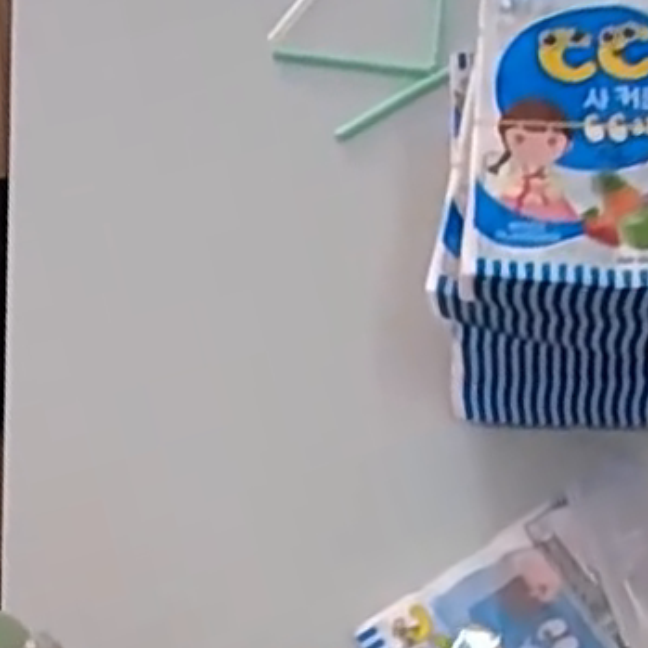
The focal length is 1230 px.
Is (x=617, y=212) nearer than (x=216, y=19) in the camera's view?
Yes

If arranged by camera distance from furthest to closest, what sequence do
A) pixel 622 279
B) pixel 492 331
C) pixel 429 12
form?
1. pixel 429 12
2. pixel 492 331
3. pixel 622 279

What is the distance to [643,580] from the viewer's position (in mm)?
291

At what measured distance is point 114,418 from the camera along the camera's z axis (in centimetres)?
45.5

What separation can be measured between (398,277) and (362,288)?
13 mm

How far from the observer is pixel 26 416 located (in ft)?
1.47

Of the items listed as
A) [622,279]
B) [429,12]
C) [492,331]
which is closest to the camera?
[622,279]

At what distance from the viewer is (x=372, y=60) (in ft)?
1.54

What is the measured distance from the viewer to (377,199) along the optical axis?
0.46m

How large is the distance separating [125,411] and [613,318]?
0.19 m

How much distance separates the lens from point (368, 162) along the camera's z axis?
46.1 cm

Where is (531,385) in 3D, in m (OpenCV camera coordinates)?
(0.066, 0.019, 0.387)

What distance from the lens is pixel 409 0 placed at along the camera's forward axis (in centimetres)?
48.0

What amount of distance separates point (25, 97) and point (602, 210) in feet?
0.82

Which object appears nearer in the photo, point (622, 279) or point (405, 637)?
point (622, 279)

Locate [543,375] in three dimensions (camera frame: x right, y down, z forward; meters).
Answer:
(0.069, 0.016, 0.383)

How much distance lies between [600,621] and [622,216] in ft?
0.40

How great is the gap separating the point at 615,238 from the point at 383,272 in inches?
5.08

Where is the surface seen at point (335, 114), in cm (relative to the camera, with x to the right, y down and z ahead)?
(0.4, -7.8, 46.8)

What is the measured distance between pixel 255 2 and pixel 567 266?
8.57 inches

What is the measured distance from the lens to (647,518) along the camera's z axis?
30.9 cm

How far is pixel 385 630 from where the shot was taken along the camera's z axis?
0.37m
